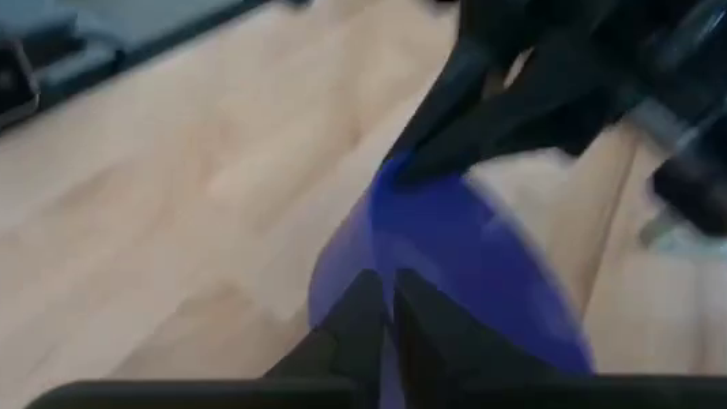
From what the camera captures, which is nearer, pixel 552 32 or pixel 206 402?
pixel 206 402

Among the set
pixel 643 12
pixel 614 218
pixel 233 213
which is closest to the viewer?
pixel 643 12

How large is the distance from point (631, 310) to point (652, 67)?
7.64 inches

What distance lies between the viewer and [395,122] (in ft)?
1.091

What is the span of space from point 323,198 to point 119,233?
115mm

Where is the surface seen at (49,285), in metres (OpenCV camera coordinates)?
(-0.147, 0.038, 0.199)

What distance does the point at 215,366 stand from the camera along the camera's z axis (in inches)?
7.81

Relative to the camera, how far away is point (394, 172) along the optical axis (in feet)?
0.504

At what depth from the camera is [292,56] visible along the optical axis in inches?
13.61

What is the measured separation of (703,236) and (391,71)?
0.259m

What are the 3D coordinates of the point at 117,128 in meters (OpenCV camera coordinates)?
(-0.149, -0.046, 0.262)

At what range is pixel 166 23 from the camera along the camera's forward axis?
330 millimetres

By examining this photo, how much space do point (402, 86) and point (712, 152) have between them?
241 mm

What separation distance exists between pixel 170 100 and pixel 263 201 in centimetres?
9.9

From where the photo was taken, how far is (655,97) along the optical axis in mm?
149

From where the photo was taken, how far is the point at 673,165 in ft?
0.535

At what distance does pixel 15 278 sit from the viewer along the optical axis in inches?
7.75

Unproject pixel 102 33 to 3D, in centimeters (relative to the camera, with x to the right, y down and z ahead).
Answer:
(-17.1, -11.2, 28.3)

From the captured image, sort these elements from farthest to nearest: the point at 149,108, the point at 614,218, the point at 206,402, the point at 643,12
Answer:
the point at 614,218 > the point at 149,108 > the point at 643,12 > the point at 206,402

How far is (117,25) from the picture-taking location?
0.306 m

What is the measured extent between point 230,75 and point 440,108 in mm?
209

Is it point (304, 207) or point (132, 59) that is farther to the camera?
point (132, 59)

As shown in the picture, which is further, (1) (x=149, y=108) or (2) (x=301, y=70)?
(2) (x=301, y=70)
